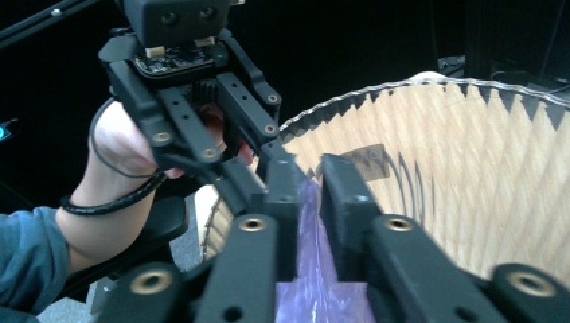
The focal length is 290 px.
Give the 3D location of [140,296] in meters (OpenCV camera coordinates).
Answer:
(-0.026, 0.025, 0.053)

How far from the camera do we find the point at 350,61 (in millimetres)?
1349

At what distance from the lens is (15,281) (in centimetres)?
30.8

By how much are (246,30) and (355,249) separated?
3.969ft

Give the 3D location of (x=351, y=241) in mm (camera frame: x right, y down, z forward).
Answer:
(18, 21, 77)

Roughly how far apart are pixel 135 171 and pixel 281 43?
1.092 metres

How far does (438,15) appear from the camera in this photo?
52.89 inches

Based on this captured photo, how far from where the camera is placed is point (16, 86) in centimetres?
103.6

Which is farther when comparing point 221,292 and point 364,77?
point 364,77

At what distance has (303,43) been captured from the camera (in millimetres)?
1240

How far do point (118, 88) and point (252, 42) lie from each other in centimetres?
112.6

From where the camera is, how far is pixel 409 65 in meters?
1.452

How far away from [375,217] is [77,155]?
4.869 ft

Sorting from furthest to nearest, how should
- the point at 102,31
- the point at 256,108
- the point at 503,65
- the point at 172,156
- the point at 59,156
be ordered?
the point at 503,65 > the point at 59,156 > the point at 102,31 > the point at 256,108 > the point at 172,156

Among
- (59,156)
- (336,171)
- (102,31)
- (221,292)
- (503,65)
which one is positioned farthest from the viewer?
(503,65)

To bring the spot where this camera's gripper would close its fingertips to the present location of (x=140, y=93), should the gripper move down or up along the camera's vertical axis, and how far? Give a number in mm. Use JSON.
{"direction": "up", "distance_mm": 39}

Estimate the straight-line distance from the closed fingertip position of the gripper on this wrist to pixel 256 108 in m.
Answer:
0.059

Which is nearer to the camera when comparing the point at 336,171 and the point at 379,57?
the point at 336,171

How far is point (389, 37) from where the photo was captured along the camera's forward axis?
1334 millimetres

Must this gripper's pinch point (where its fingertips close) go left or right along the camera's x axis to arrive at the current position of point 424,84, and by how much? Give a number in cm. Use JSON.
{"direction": "right", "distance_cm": 8.7}

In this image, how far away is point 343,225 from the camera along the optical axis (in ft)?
0.257

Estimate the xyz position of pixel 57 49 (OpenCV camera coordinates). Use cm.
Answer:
(-77.9, -38.4, 99.4)

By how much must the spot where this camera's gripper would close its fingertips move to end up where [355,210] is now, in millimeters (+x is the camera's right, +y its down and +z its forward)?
(10, 7, -35)

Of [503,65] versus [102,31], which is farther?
[503,65]

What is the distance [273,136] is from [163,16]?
0.248ft

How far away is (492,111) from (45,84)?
1.352m

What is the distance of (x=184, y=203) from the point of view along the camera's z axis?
478mm
